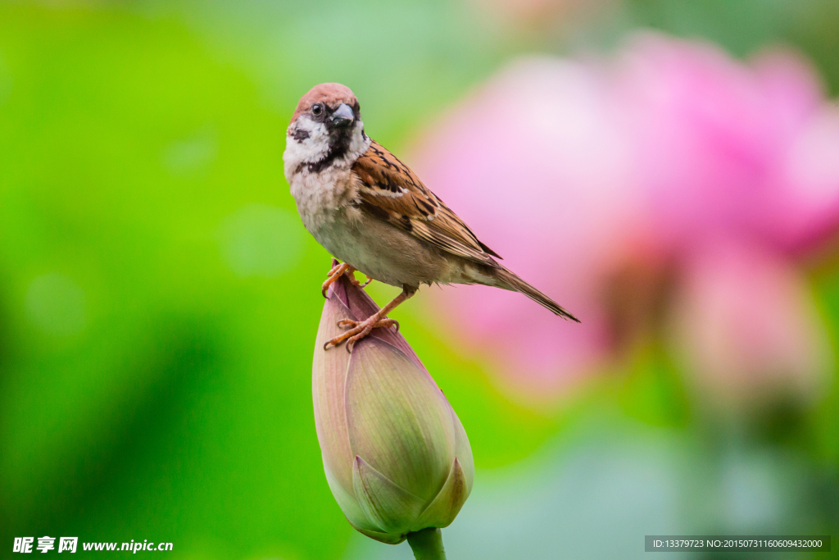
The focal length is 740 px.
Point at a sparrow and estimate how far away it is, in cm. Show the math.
Pixel: (378, 211)
Edge pixels: (290, 124), (578, 320)
Size in pixels = √((578 - 290)² + (320 - 124)²) = 348 px
Actual size ≈ 14.3 cm
Depth = focal length × actual size / size in pixels = 740 × 14.3 / 348 = 30.4 cm
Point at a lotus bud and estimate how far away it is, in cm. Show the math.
Pixel: (385, 430)
Edge pixels: (333, 286), (423, 535)
Size in pixels = √((423 - 333)² + (535 - 286)²) = 265 px
Actual size ≈ 8.8 cm
Depth = focal length × actual size / size in pixels = 740 × 8.8 / 265 = 24.6 cm
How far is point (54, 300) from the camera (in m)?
0.428
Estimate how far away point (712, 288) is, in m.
0.354
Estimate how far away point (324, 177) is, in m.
0.298
